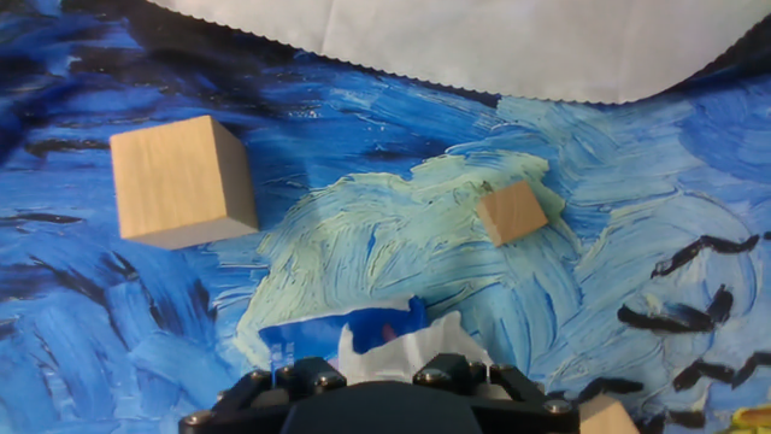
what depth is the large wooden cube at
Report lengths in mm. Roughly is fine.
296 mm
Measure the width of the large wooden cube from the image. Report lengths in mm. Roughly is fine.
78 mm
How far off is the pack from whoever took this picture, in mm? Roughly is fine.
298 mm
